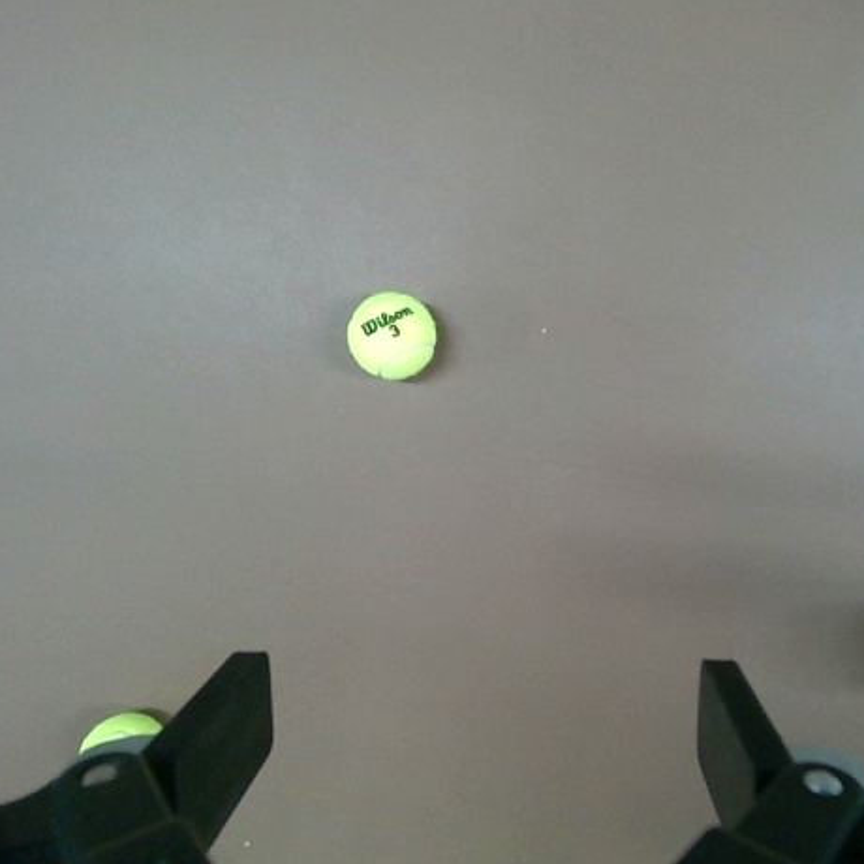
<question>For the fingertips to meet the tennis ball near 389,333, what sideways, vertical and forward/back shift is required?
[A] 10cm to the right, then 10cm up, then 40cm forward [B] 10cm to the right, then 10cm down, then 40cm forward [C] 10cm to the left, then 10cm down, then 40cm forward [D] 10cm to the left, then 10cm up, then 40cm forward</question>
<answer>D</answer>
